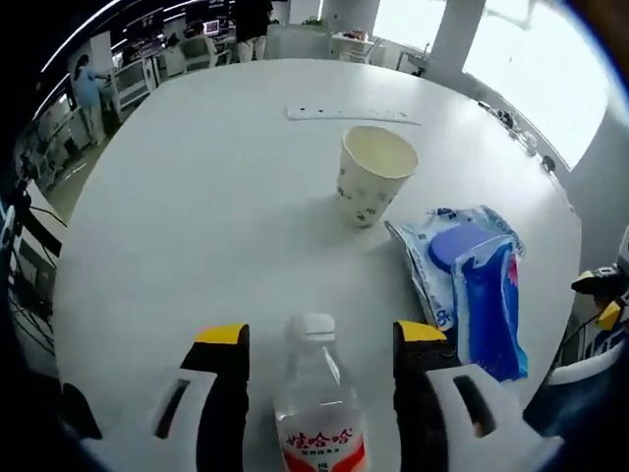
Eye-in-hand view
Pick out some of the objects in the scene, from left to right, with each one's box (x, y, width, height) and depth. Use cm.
white power strip: [286, 106, 136, 20]; 32.7 cm
white paper cup: [337, 126, 82, 101]; 18.3 cm

